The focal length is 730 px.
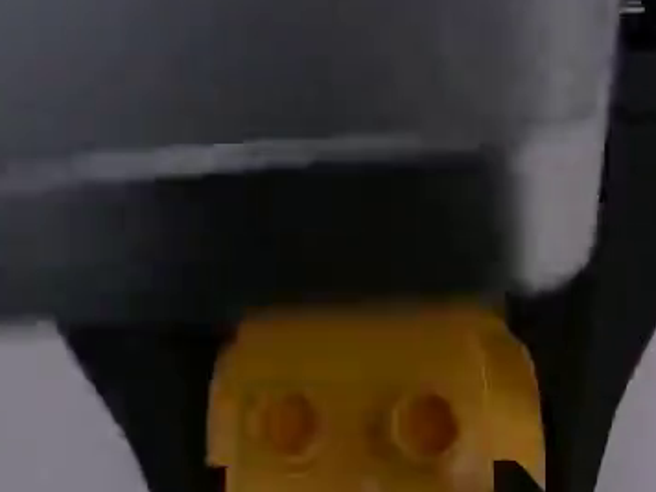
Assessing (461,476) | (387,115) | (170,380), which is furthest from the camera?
(170,380)

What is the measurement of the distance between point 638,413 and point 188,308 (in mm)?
130

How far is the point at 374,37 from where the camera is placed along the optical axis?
0.109 feet

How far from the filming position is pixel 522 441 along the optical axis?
99 millimetres

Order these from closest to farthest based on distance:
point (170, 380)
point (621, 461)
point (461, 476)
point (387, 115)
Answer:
point (387, 115) < point (461, 476) < point (170, 380) < point (621, 461)

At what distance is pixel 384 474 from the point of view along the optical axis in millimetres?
84

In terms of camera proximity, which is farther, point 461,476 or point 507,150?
point 461,476

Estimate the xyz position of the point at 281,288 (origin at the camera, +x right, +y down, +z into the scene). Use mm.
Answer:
(-3, 2, 42)

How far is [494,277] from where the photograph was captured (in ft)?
0.136

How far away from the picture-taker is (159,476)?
115mm

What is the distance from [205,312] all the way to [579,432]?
3.43 inches

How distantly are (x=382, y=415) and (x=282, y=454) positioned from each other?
0.042 feet

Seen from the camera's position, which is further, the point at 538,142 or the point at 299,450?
the point at 299,450

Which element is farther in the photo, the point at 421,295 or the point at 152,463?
the point at 152,463

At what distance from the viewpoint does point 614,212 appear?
9.6cm

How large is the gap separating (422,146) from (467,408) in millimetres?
57

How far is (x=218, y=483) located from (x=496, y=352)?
40 mm

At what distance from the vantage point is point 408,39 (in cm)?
3.3

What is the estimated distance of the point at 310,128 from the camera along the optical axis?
0.036 meters

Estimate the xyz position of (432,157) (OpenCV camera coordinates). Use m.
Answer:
(0.005, -0.004, 0.037)

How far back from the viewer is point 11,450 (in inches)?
5.95

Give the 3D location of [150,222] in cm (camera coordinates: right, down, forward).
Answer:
(-0.9, -0.1, 3.9)
